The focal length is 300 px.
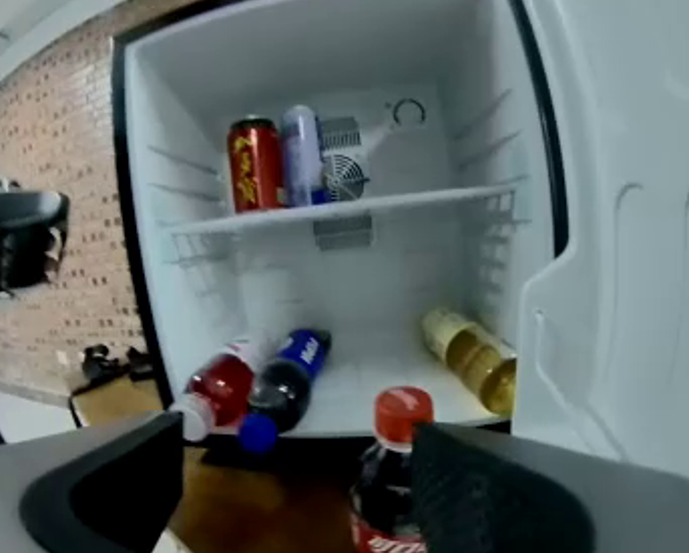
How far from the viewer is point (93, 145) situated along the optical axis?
1.197 meters

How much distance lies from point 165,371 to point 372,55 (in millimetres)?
447

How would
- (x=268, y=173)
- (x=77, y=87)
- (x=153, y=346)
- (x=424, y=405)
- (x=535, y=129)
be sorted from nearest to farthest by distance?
(x=424, y=405)
(x=535, y=129)
(x=153, y=346)
(x=268, y=173)
(x=77, y=87)

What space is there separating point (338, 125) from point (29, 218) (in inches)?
16.02

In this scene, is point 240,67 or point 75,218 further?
point 75,218

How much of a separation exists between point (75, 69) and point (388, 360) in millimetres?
2162

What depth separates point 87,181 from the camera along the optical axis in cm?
122.9

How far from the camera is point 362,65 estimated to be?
357 mm

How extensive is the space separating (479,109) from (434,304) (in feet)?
0.915

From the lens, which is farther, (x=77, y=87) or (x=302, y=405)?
(x=77, y=87)

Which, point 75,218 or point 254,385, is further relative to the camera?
point 75,218

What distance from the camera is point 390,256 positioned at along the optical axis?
0.463 meters

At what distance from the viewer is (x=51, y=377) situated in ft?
4.780

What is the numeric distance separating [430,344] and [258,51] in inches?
16.51

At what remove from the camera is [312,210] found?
0.931 ft

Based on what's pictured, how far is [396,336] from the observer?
0.469 m

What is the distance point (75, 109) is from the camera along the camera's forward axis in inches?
45.76

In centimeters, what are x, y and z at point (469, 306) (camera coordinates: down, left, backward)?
(4.4, -18.4, -43.6)

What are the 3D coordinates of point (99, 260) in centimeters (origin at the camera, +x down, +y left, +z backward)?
(-8.5, 128.3, -129.6)

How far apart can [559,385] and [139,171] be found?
401mm

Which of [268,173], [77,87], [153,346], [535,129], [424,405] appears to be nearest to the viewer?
[424,405]

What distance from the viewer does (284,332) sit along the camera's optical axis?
48.4cm

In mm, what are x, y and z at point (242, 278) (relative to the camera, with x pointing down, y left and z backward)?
(3, 167, -475)
